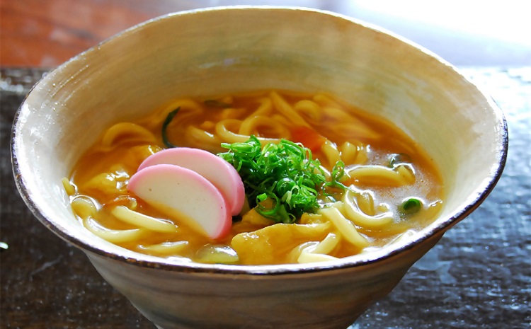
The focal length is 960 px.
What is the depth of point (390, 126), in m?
0.503
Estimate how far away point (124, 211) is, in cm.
44.2
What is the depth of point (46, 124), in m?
0.444
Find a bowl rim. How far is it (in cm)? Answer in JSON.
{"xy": [287, 267], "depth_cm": 35.8}
